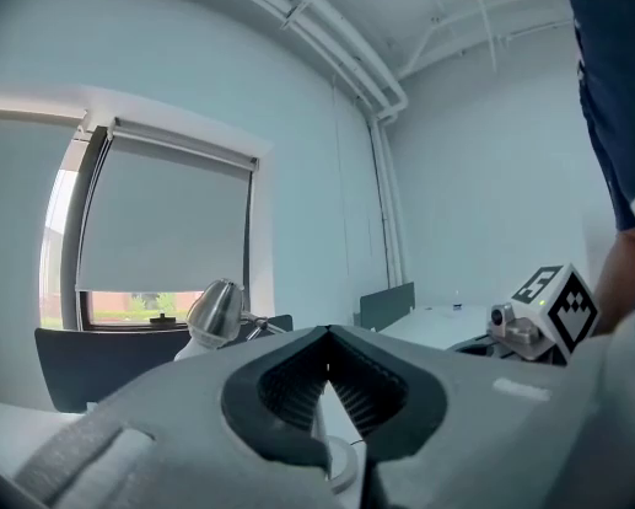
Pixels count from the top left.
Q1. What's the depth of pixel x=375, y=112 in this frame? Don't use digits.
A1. One hundred fifty-seven centimetres

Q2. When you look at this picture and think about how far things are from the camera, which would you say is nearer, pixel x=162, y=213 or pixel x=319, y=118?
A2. Pixel x=162, y=213

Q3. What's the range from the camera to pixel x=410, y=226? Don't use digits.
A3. One hundred sixty-one centimetres

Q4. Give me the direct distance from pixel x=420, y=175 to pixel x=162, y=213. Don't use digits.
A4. One hundred ninety-six centimetres

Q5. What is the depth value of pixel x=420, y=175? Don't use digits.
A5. One hundred fifty-three centimetres

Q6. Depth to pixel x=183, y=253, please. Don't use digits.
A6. Seventy centimetres

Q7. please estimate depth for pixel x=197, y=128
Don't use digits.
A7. Sixty-three centimetres

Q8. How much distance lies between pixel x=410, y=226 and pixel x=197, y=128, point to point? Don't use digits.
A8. One hundred seventy-five centimetres

